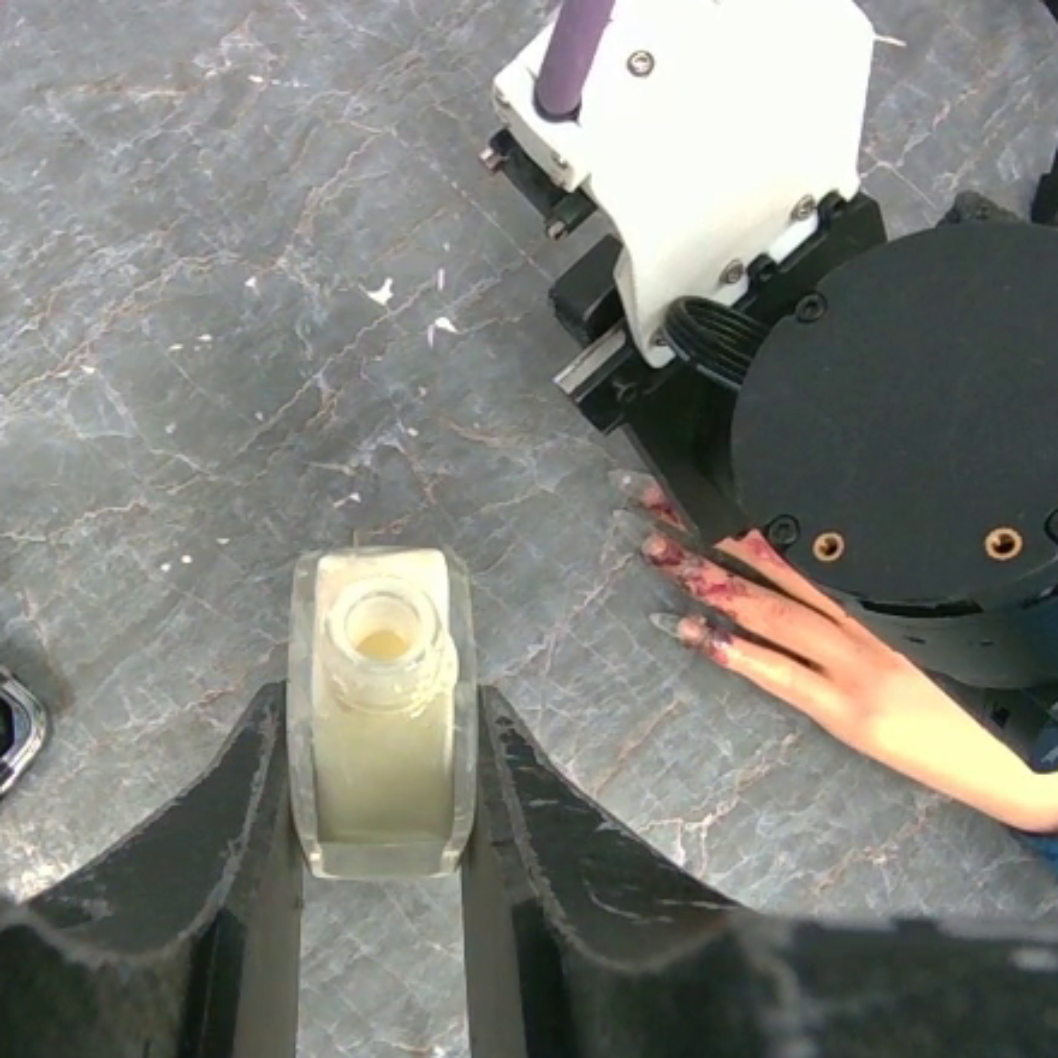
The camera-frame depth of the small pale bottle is 4.6 inches.
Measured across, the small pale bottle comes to 0.9 inches.
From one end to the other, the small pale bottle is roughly 1.6 inches.
